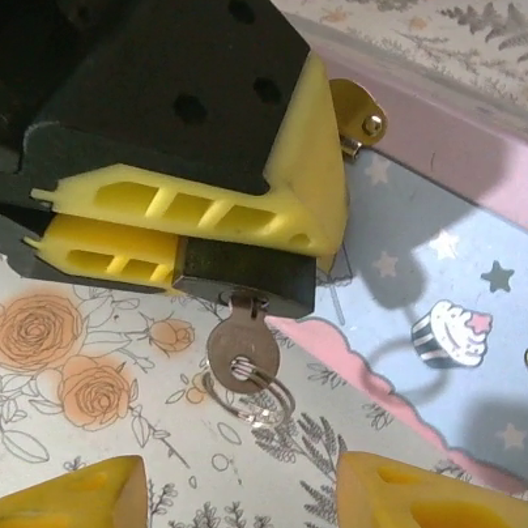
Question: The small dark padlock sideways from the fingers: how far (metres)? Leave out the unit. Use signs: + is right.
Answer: +0.001

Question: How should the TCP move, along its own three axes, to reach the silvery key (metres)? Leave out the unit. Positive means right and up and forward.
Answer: (+0.000, +0.014, +0.021)

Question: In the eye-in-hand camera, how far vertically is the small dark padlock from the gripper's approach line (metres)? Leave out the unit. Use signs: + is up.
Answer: +0.028

